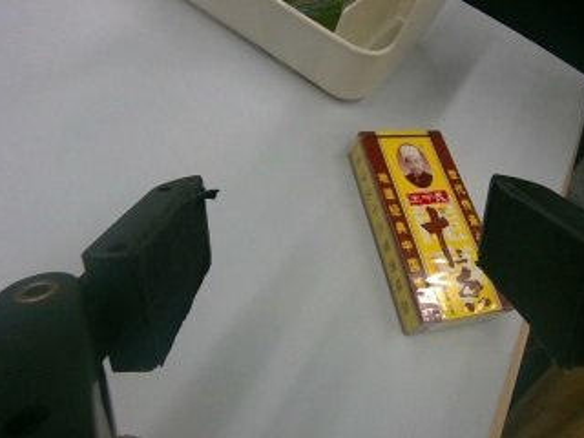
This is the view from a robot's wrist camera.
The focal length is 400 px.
The point at 391,170 farther than the point at 296,387 by?
1. 0.027 meters 2. 0.046 meters
2

Let me know the depth of the box at 427,227.
1. 0.025 meters 2. 0.104 meters 3. 0.213 meters 4. 0.051 meters
3

I need the actual distance from the box at 427,227 to the point at 234,269, not the on-screen one.
1. 0.404 meters 2. 0.207 meters 3. 0.106 meters 4. 0.787 meters
3

